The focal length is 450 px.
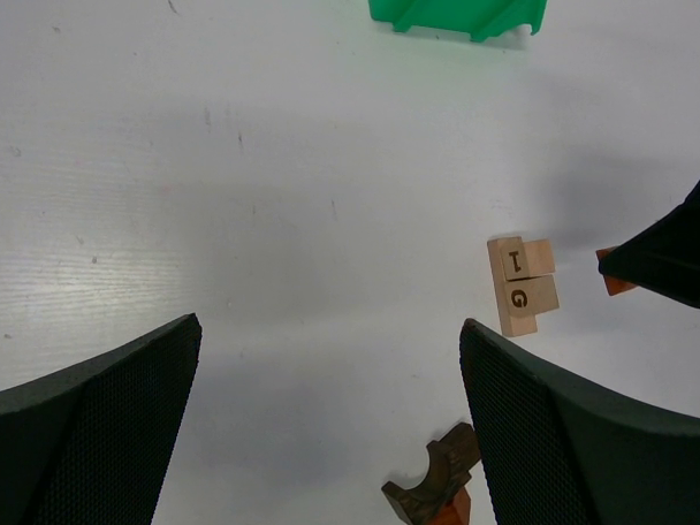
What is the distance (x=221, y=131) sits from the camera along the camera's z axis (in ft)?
1.101

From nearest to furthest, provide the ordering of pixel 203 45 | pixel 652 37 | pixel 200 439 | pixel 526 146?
pixel 200 439 → pixel 203 45 → pixel 526 146 → pixel 652 37

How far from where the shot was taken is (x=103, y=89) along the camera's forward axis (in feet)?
1.008

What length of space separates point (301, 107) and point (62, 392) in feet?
1.047

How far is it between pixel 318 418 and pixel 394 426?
6.5 centimetres

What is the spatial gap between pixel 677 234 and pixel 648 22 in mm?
438

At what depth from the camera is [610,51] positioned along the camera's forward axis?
0.532 m

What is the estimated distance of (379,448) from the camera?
0.349 m

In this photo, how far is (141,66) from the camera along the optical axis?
12.56 inches

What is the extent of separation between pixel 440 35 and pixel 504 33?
83mm

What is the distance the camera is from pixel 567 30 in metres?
0.507

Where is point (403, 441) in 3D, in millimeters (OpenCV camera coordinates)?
(43, 144, 359)

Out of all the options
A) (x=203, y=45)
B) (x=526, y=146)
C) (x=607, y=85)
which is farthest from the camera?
(x=607, y=85)

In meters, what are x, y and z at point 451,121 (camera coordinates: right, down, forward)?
(0.095, -0.132, 0.423)

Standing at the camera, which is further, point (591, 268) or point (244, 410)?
point (591, 268)

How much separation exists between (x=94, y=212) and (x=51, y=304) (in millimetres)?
65

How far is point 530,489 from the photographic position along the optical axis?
3.53 inches

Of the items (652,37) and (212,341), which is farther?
(652,37)

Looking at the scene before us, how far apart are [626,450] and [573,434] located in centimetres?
1.4

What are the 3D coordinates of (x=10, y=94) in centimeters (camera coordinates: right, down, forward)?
(-21.7, -10.7, 28.5)

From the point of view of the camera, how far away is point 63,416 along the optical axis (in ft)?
0.256

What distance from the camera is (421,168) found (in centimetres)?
40.2

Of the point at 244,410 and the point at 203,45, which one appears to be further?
the point at 203,45
